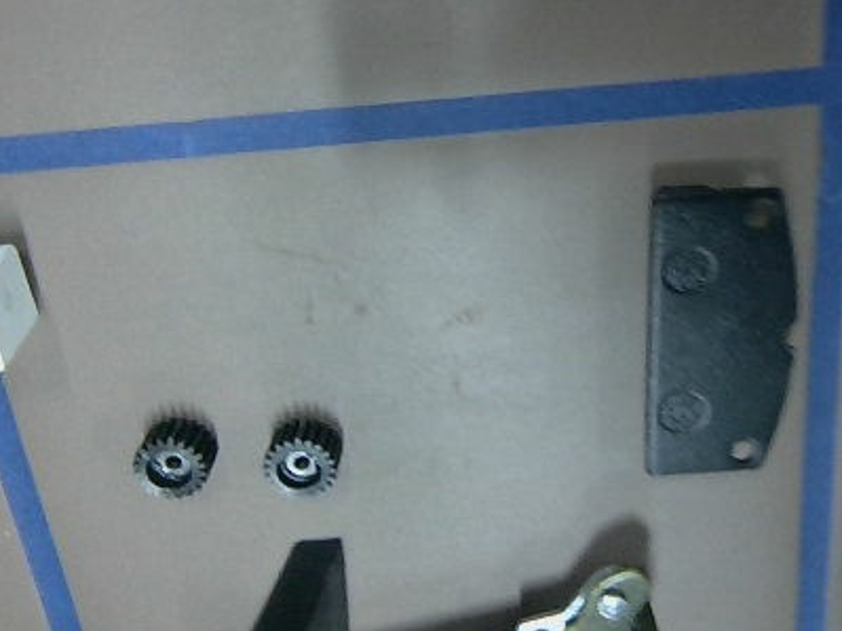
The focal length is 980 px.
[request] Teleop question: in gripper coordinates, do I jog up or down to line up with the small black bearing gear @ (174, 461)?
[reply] Down
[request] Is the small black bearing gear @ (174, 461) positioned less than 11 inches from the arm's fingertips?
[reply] Yep
